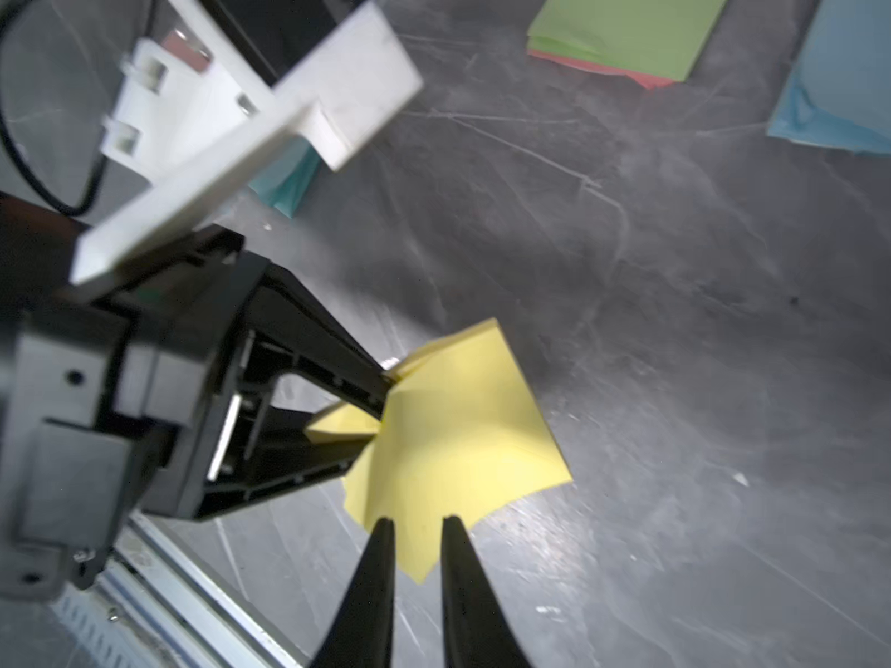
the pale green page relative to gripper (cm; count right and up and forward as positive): (+10.5, +12.2, +14.8)
